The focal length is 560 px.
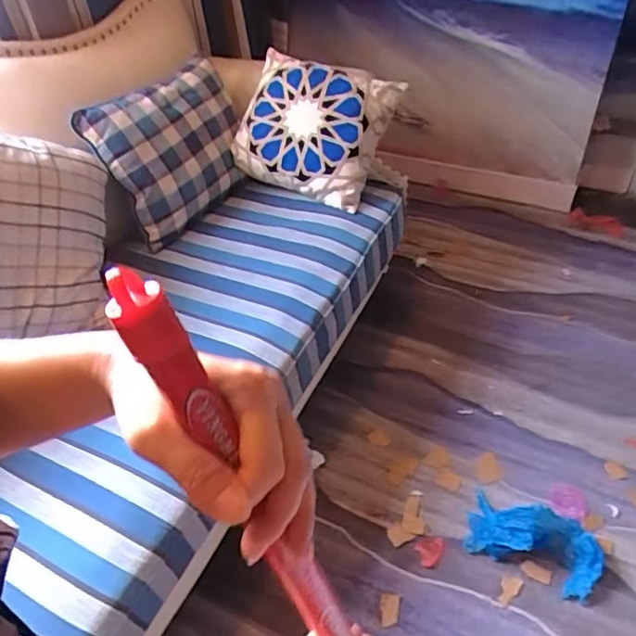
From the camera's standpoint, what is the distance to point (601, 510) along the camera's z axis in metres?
1.309

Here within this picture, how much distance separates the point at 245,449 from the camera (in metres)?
0.257

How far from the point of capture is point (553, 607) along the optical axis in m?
1.159

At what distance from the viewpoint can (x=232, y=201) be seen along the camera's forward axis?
1613 millimetres

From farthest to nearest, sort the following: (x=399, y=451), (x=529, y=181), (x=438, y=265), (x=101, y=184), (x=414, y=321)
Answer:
(x=529, y=181)
(x=438, y=265)
(x=414, y=321)
(x=399, y=451)
(x=101, y=184)

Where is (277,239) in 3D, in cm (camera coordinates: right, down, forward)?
(-10.5, -20.3, 144.5)

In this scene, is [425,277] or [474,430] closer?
[474,430]

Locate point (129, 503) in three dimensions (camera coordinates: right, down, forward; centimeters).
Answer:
(-32.3, 31.8, 95.4)

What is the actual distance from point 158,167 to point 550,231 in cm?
144.8

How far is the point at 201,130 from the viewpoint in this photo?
1455 millimetres

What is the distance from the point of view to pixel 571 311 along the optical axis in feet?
5.816

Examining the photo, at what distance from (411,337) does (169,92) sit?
3.211 ft

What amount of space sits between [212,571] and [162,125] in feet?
3.524

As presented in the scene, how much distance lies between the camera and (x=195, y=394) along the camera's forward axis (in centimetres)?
23.8

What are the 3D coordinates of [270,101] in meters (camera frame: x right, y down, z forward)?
(-0.128, -0.582, 1.498)

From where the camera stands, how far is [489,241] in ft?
6.758

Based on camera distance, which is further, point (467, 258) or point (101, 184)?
point (467, 258)

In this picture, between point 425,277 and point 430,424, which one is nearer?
point 430,424

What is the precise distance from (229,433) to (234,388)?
0.81 inches

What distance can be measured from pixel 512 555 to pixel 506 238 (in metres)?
1.194

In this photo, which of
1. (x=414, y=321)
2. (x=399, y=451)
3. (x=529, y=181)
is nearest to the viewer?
(x=399, y=451)

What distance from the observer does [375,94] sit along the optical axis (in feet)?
4.966

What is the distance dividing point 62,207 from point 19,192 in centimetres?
9.9
